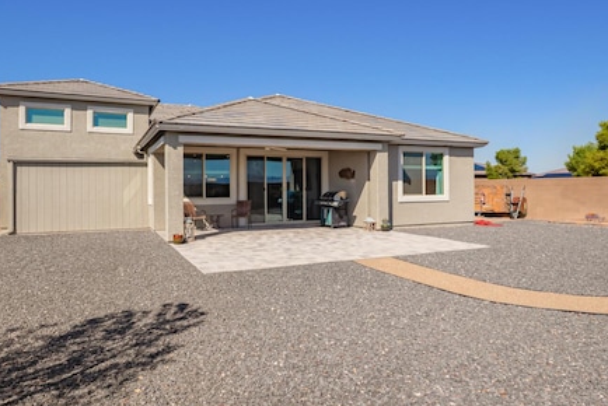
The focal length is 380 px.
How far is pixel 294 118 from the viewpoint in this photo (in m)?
12.2

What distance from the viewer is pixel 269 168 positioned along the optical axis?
46.2 ft

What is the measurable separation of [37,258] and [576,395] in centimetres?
965

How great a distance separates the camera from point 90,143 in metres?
13.3

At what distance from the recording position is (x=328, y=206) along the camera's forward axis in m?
13.7

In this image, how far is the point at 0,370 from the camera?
3.44m

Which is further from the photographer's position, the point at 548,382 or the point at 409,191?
the point at 409,191

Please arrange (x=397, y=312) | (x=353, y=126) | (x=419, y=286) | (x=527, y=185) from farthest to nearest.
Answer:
(x=527, y=185) > (x=353, y=126) > (x=419, y=286) > (x=397, y=312)

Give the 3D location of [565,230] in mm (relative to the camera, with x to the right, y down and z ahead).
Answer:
(9471, 935, 14501)

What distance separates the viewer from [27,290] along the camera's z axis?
5.93m

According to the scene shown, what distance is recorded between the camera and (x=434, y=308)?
5.39 metres

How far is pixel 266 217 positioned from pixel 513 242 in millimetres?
7976

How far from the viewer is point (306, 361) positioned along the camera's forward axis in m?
3.74

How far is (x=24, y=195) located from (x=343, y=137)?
35.6 ft

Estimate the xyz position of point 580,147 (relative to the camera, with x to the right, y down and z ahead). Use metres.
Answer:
(23.12, -4.77, 33.06)

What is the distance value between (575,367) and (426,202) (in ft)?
36.8

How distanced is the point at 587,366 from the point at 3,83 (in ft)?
53.1

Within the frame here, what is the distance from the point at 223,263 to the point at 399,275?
349 cm

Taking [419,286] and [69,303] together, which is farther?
[419,286]

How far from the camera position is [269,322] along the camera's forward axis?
474cm

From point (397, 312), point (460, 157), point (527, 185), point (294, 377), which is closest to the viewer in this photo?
point (294, 377)

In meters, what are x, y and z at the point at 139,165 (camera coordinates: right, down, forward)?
(-6.16, -1.42, 13.92)

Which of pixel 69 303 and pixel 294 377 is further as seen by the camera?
pixel 69 303
